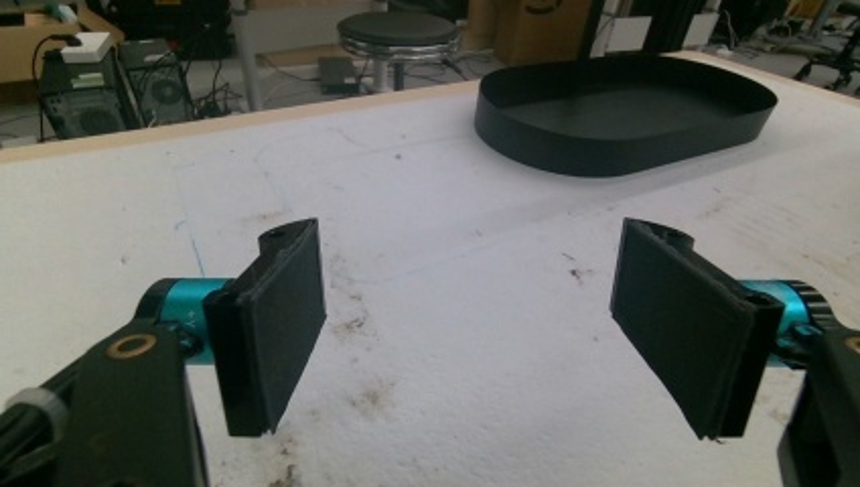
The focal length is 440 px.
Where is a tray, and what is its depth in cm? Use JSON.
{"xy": [609, 153], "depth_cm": 30.7}
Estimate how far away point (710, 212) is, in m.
0.29
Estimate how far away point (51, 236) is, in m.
0.24
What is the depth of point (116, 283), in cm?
21.3
